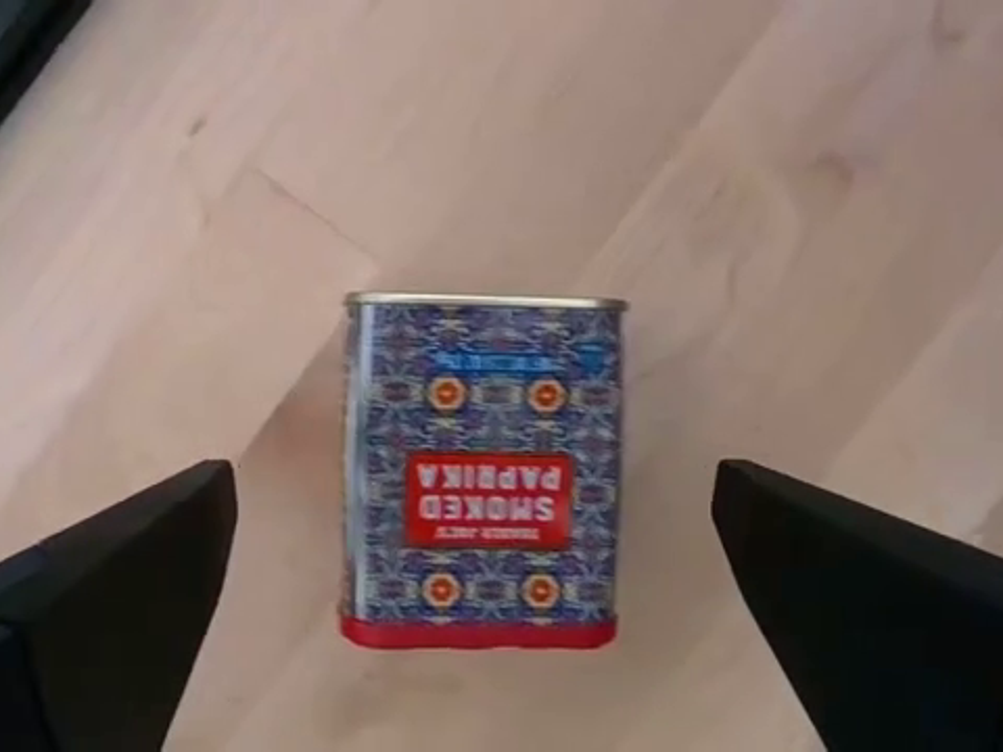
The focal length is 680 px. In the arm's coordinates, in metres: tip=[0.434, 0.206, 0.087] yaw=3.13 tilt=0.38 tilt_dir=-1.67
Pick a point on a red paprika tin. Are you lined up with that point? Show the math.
Red paprika tin: at (481, 374)
Spot straight below the gripper: (451, 475)
Offset right in the image ≈ 0.007 m
Offset up in the image ≈ 0.022 m
Image right, in the arm's axes = (cos(yaw), sin(yaw)) = (cos(3.13), sin(3.13)) = (-1.000, 0.012)
Image up, in the arm's axes = (-sin(yaw), cos(yaw)) = (-0.012, -1.000)
Move = offset right × image right + offset up × image up = 0.007 × (-1.000, 0.012) + 0.022 × (-0.012, -1.000) = (-0.007, -0.022) m
Target = tip + move = (0.434, 0.206) + (-0.007, -0.022) = (0.427, 0.184) m
Length of the move = √((-0.007)² + (-0.022)²) = 0.023 m
Lined up (within 0.02 m)? 0.023 ≥ 0.02, so no
